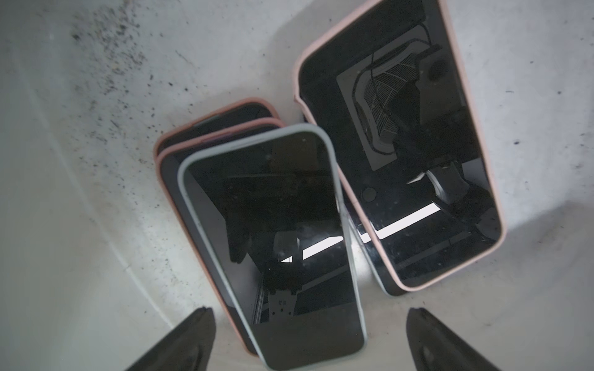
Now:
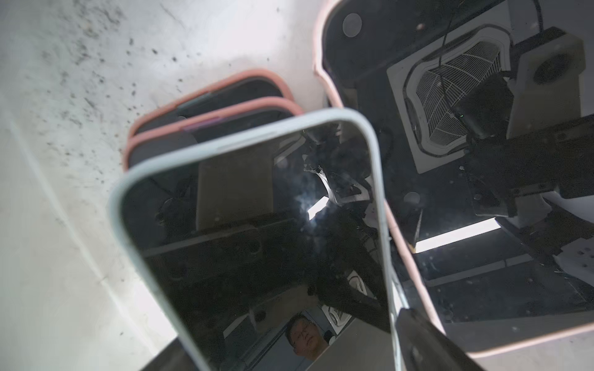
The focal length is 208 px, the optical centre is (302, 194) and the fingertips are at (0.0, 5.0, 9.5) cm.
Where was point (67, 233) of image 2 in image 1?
[98, 230]
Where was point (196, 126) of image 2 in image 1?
[212, 139]
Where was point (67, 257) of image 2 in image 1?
[99, 249]
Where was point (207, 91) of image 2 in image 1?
[216, 113]
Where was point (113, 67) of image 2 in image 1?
[136, 96]
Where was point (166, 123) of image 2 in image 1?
[191, 137]
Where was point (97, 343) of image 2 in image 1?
[128, 317]
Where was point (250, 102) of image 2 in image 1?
[251, 121]
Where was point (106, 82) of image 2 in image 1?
[129, 107]
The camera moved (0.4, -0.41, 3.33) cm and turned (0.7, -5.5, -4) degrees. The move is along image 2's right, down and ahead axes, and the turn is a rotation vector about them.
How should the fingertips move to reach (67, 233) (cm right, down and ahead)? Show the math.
In image 1: (98, 230)
Lens distortion: small
Corrected for the turn = (98, 230) rotated by (-0.7, 5.5, 4) degrees = (132, 217)
Disparity in x = 132 - 67 = 65 px
Pixels from centre = 132 - 302 = -170 px
Depth = (focal length * move right - pixels from centre * move ahead) / disparity = (208 * 0.4 - (-170) * 3.33) / 65 = (83.2 - (-566.1)) / 65 = 649.3 / 65 = 10.0 cm
Right of the camera ≈ -11.3 cm
Down from the camera ≈ 1.7 cm
Offset = (right, down, depth) - fingertips = (-11.3, 1.7, 10.0) - (0.0, 5.0, 9.5) = (-11.3, -3.3, 0.5) cm
Between the fingers? no
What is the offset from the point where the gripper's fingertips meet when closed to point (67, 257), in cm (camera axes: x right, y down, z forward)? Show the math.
In image 1: (99, 249)
Lens distortion: small
Corrected for the turn = (99, 249) rotated by (-0.7, 5.5, 4) degrees = (131, 235)
Disparity in x = 131 - 67 = 64 px
Pixels from centre = 131 - 302 = -171 px
Depth = (focal length * move right - pixels from centre * move ahead) / disparity = (208 * 0.4 - (-171) * 3.33) / 64 = (83.2 - (-569.43)) / 64 = 652.63 / 64 = 10.2 cm
Right of the camera ≈ -11.6 cm
Down from the camera ≈ 2.9 cm
Offset = (right, down, depth) - fingertips = (-11.6, 2.9, 10.2) - (0.0, 5.0, 9.5) = (-11.6, -2.1, 0.7) cm
Between the fingers? no
